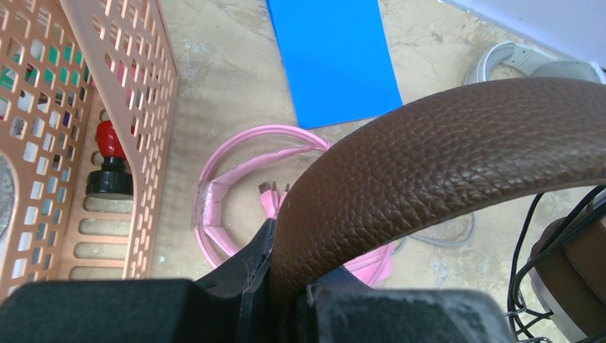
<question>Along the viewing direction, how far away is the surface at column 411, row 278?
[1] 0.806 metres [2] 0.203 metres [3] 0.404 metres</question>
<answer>[3] 0.404 metres</answer>
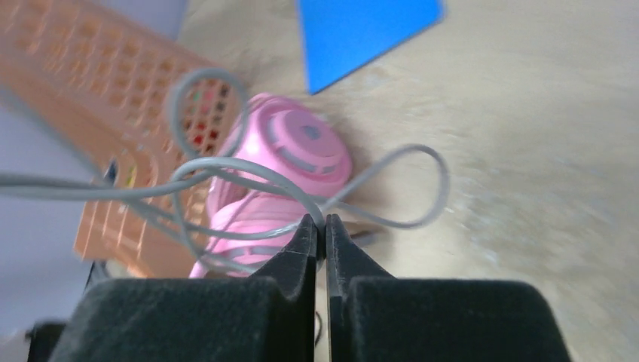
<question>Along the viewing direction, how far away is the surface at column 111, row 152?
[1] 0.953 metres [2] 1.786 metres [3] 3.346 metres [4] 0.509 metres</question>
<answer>[4] 0.509 metres</answer>
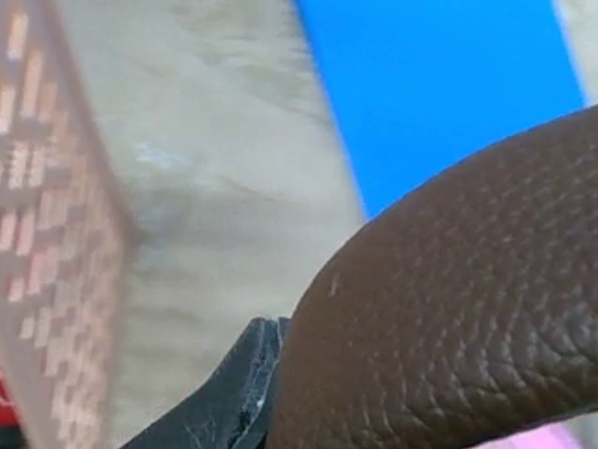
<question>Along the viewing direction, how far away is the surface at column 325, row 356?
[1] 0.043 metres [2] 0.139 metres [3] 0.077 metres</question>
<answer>[3] 0.077 metres</answer>
